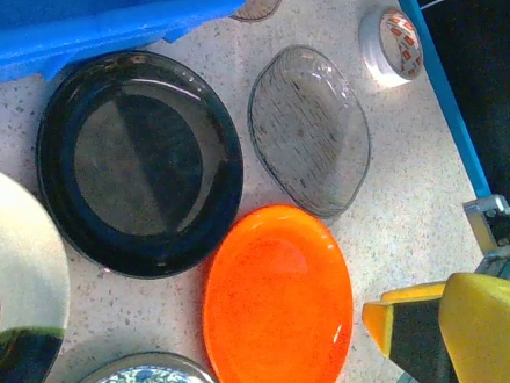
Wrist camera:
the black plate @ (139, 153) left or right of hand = left
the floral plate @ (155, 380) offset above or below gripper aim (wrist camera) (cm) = down by 19
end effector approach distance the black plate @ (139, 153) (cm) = 20
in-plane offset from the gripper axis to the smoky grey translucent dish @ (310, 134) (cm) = right by 9; down by 12
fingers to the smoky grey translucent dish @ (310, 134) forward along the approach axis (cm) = 31
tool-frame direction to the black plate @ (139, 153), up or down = down
